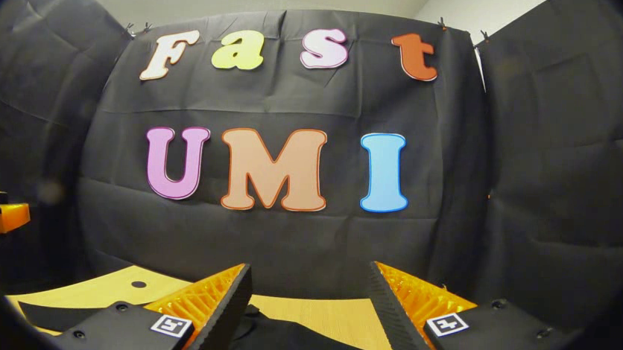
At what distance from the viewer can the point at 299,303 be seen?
718mm

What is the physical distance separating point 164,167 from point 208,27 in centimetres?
82.8

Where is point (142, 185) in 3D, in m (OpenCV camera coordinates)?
(-0.644, 0.045, 0.776)

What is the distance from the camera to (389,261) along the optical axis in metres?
0.81

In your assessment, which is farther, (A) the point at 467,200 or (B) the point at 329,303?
(A) the point at 467,200

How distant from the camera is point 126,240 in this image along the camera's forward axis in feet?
2.44

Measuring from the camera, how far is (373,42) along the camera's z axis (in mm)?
956

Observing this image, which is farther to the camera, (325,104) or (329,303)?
(325,104)

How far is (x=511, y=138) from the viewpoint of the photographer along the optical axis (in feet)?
2.54

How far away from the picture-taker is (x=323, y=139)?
863 mm

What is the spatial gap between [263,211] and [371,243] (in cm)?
39.9

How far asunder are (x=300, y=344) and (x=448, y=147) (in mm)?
916

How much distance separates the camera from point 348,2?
2.11 m

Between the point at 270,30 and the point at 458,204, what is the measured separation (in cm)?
119.3

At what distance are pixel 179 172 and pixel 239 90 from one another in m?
0.42

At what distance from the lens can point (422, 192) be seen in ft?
2.76

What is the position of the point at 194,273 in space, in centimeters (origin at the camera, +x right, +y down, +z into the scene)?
(-43.4, 41.7, 76.8)

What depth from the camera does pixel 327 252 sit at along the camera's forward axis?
81.2 centimetres

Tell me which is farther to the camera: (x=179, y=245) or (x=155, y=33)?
(x=155, y=33)

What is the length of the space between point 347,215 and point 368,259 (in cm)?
20.0

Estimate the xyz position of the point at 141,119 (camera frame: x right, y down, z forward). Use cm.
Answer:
(-70.8, -26.6, 82.1)
